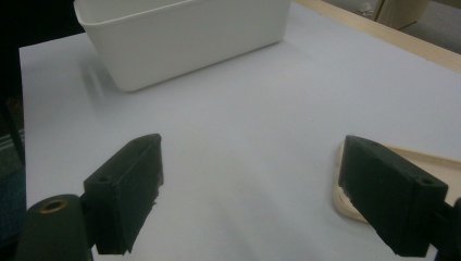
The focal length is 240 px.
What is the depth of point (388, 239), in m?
0.07
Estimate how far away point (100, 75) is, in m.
0.34
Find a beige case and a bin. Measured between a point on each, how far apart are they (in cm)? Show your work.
Beige case: at (430, 158), depth ~ 21.6 cm
Bin: at (185, 33), depth ~ 28.3 cm
Offset in the image plane ~ 27.7 cm
Depth offset = 28.3 - 21.6 = 6.7 cm
Total distance = sqrt(offset in the image plane**2 + depth offset**2) = sqrt(27.7**2 + 6.7**2) = 28.5 cm
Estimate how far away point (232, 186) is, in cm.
21.3
